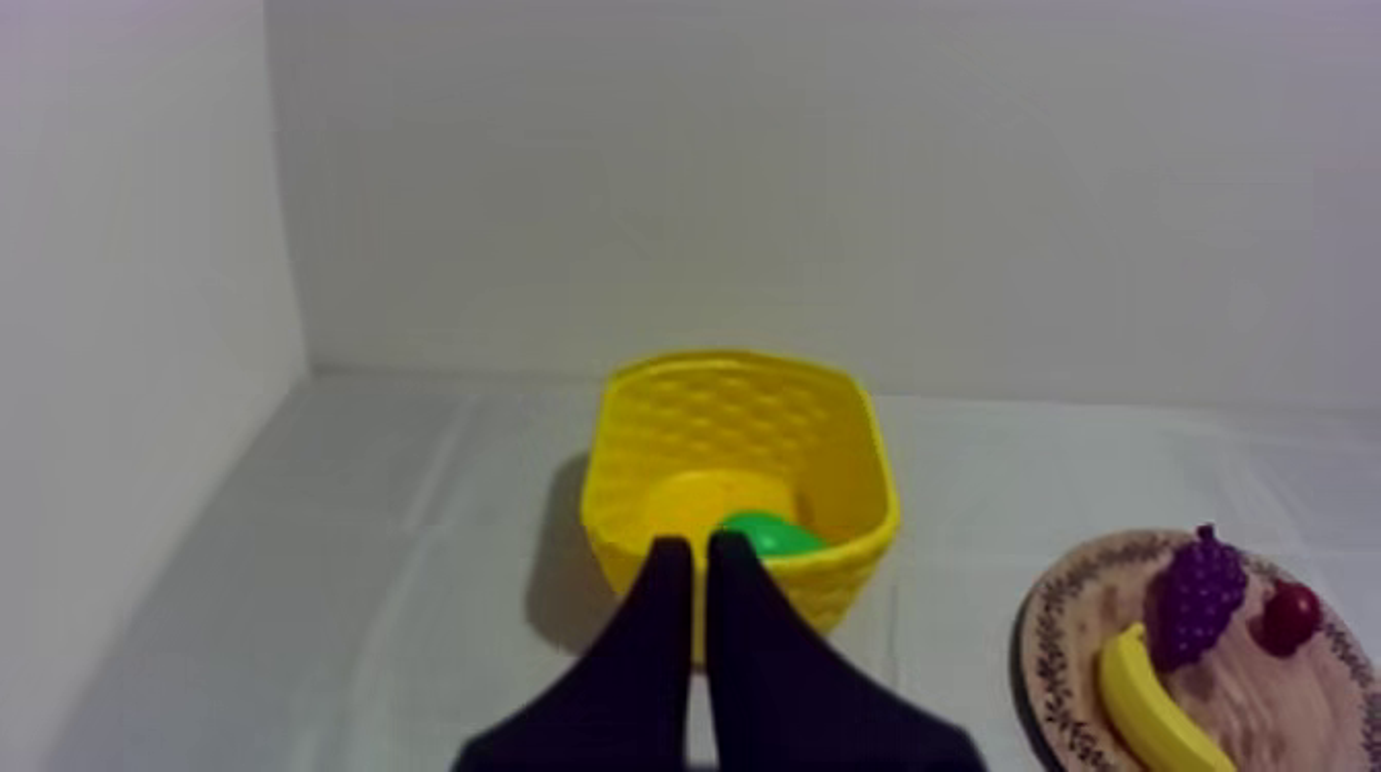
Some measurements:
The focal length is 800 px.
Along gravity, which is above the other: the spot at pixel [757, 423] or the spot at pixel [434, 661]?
The spot at pixel [757, 423].

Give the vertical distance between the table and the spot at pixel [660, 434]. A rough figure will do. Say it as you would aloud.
Two inches.

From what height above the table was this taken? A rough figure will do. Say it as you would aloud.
Sixteen inches.

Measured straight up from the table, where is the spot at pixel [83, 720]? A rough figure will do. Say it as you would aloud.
Zero inches.

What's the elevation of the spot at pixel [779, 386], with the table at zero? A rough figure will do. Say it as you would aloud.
Three inches.

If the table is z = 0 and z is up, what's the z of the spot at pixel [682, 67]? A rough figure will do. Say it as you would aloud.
Twelve inches.

